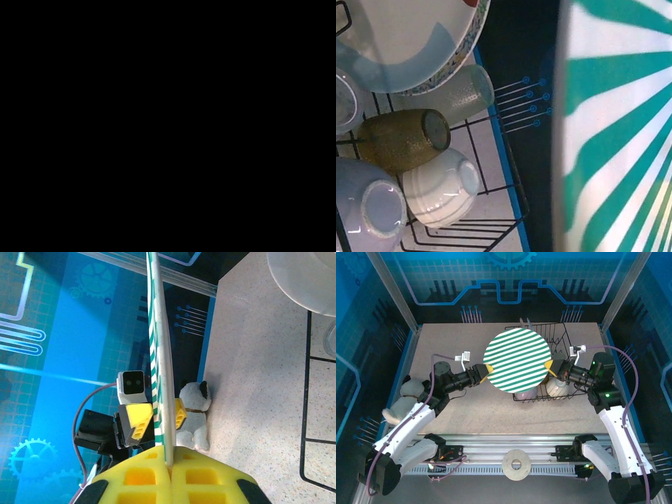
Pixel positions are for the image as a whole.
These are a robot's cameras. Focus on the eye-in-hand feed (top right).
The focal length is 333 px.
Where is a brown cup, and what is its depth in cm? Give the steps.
Position in the image: (405, 140)
Endpoints: (361, 155), (448, 122)
Apparent span = √((448 − 361)² + (155 − 122)²) = 93 px
Physical span ≈ 10.0 cm
Depth = focal length × physical span ÷ apparent span = 333 × 10.0 ÷ 93 = 35.8 cm
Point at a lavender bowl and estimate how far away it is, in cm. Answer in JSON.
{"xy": [355, 198], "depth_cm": 26.7}
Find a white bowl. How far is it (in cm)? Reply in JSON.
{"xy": [444, 186], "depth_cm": 40.9}
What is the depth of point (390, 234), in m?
0.289
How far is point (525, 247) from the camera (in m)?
0.808
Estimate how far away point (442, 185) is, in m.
0.408
